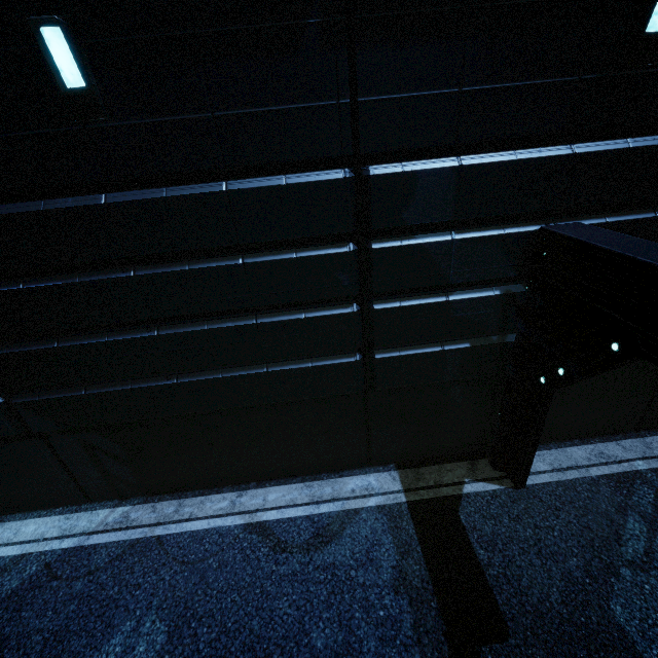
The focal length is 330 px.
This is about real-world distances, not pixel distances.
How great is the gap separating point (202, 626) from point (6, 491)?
16.4ft

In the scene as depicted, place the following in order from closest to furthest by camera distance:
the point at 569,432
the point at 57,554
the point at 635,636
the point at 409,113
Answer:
1. the point at 409,113
2. the point at 635,636
3. the point at 57,554
4. the point at 569,432

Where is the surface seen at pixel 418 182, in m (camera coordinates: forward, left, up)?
(4.27, -1.17, 1.90)

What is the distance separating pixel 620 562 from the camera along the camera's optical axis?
207 inches

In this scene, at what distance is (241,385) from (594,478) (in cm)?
712

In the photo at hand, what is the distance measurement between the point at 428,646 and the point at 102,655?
474 cm

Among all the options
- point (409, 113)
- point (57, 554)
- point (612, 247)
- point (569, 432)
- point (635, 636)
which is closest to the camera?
point (612, 247)

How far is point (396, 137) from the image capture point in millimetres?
4188

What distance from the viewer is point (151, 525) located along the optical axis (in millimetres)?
6496

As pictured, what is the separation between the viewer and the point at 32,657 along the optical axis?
16.0ft

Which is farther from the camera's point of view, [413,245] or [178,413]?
[178,413]

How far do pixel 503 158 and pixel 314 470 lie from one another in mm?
6498

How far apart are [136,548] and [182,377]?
3547 mm

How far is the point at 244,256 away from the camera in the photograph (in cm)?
461

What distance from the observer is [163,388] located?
5484mm

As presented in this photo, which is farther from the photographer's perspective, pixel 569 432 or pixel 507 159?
pixel 569 432

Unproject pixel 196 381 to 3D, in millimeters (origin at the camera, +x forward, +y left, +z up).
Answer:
(5480, 2201, -882)

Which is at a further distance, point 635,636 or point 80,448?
point 80,448

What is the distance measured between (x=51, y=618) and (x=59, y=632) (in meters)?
0.32

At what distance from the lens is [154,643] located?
4910 millimetres

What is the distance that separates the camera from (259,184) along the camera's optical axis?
4141 millimetres

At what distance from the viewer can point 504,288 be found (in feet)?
17.0

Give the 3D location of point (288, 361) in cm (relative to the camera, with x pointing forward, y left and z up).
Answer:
(554, 68, -55)
